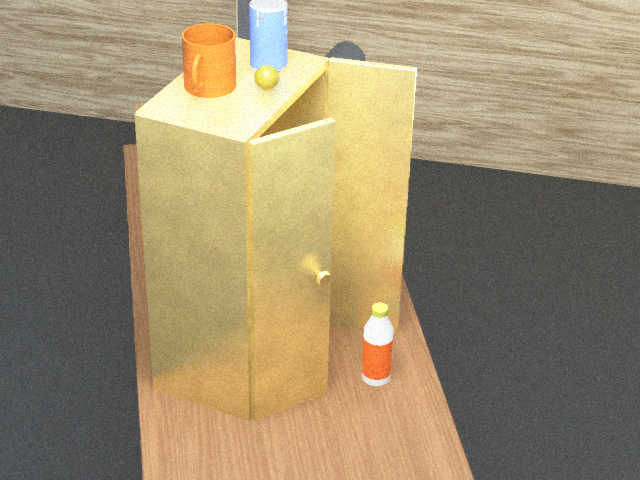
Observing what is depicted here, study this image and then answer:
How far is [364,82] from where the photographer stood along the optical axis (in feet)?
7.712

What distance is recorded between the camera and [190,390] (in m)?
2.458

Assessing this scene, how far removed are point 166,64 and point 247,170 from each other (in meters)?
3.051

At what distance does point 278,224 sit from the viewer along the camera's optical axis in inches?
86.98

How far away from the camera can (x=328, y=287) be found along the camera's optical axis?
7.717 ft

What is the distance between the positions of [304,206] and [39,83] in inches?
129.58

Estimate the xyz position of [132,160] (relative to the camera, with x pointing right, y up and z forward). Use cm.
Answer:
(-45.9, 19.5, 319.7)

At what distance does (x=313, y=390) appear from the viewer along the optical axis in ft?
8.111

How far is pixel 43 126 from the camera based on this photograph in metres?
5.230

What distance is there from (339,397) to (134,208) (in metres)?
0.797

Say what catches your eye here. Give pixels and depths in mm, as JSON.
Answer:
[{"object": "can", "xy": [268, 33], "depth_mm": 2248}, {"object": "bottle", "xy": [377, 347], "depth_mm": 2469}]

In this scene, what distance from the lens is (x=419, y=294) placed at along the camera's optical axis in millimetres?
4355

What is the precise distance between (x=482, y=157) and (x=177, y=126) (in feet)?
9.871

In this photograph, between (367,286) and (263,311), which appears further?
(367,286)

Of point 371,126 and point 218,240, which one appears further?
point 371,126

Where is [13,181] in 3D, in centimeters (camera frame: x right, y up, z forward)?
(-114.7, 21.9, 488.5)

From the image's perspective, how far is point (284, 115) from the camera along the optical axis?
243.6cm

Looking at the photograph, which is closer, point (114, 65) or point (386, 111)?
point (386, 111)
